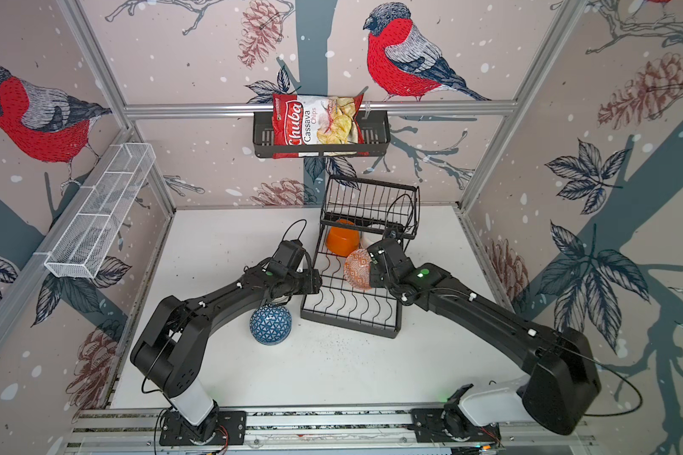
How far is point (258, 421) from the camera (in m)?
0.771
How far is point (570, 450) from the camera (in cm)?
72.4
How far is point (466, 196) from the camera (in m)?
1.221
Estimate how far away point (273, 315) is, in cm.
89.6
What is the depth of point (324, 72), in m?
0.900
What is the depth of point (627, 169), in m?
0.628
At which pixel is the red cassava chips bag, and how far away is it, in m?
(298, 120), 0.879 m
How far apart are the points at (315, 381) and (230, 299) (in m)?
0.421
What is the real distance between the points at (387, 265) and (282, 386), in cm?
44.6
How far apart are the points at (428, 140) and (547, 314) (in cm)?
63.5
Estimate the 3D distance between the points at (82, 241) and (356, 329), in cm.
74.0
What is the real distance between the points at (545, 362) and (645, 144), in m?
0.506
